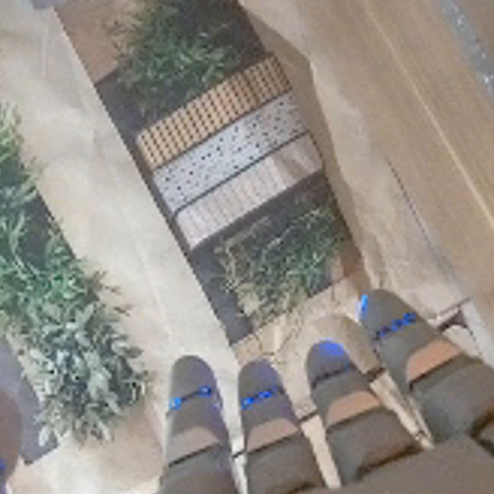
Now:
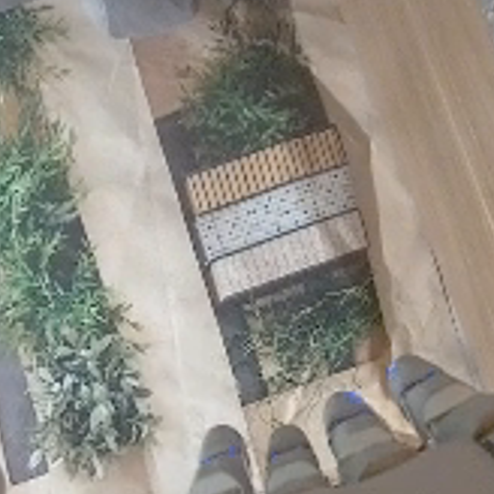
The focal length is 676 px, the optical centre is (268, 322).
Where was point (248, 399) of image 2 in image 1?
[235, 337]
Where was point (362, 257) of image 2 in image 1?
[321, 178]
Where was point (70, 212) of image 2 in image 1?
[30, 192]
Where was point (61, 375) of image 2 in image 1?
[52, 351]
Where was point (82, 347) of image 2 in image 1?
[68, 321]
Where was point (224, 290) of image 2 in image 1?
[193, 238]
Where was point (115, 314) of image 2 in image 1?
[93, 283]
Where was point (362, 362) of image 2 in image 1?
[338, 280]
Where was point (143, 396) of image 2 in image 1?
[134, 355]
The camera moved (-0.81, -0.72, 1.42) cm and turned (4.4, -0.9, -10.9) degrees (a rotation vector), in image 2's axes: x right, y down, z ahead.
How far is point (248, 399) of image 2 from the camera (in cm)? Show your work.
Match in image 1: (235, 337)
Lens distortion: small, but non-square pixels can throw off triangulation
Depth by eye ≈ 49.7 cm
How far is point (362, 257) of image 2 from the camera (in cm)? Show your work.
Match in image 1: (321, 178)
Lens distortion: small, but non-square pixels can throw off triangulation
Depth by eye ≈ 49.0 cm
